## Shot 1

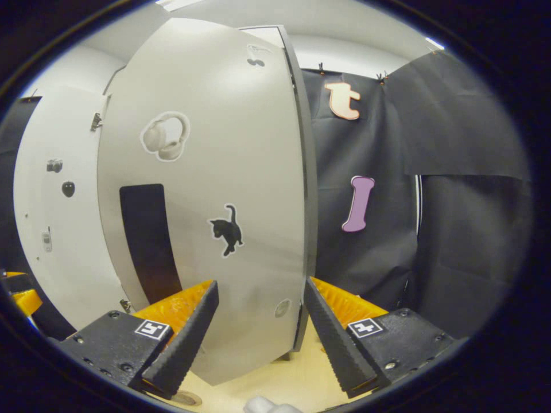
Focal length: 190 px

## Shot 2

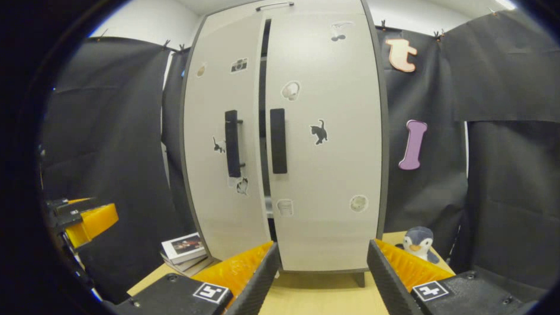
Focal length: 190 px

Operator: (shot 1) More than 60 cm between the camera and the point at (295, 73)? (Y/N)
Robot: N
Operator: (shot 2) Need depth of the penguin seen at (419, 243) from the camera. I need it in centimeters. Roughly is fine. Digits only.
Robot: 40
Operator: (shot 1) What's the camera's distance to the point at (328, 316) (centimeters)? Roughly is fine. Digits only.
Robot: 9
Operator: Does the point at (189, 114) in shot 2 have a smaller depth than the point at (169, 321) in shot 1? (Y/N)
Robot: N
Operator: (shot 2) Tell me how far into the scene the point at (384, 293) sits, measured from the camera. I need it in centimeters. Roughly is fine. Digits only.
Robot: 7
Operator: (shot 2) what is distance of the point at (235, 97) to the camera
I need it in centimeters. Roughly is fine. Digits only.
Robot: 37
